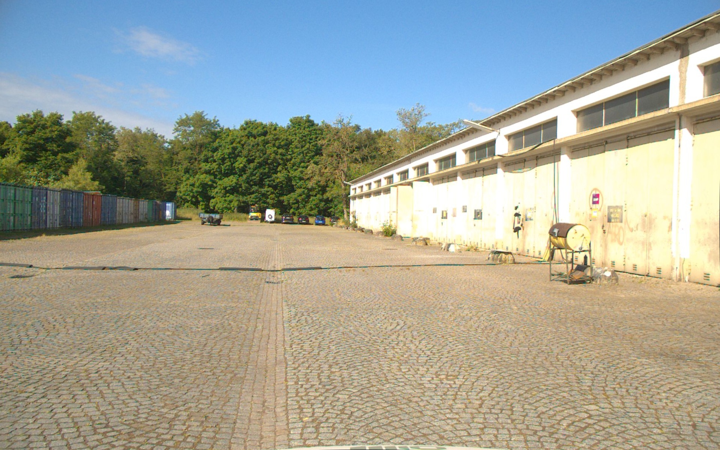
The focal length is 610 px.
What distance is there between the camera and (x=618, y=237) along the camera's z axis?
56.7 feet

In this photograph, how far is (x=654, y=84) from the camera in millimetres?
15827

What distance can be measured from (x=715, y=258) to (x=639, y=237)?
2.93m

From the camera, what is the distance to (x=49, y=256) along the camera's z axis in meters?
19.9

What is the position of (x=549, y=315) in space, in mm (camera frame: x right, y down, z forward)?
(2879, 1404, 9496)

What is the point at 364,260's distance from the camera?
21.1 meters

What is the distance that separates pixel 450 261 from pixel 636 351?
1358cm

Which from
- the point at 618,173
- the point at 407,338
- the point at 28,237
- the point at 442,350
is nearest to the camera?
the point at 442,350

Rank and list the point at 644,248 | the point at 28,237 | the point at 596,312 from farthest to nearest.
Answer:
1. the point at 28,237
2. the point at 644,248
3. the point at 596,312

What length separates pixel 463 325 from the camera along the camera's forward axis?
8.72m

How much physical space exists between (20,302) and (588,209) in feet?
51.2

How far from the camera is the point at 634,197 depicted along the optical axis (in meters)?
16.5

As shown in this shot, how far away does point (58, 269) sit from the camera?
53.1 ft

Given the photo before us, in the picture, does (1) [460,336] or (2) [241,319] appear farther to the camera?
(2) [241,319]

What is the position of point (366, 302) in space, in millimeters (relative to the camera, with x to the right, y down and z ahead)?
(2, 1411, 11131)

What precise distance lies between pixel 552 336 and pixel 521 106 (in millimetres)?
16632

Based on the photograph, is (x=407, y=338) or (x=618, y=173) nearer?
(x=407, y=338)

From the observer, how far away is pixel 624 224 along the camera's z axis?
1698cm

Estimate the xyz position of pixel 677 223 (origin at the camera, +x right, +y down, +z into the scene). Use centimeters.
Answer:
(746, 5, 1451)

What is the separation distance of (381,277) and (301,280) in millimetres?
2055

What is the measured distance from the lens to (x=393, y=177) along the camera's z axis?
50177 millimetres

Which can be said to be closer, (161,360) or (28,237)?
(161,360)

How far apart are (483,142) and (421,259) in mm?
9079
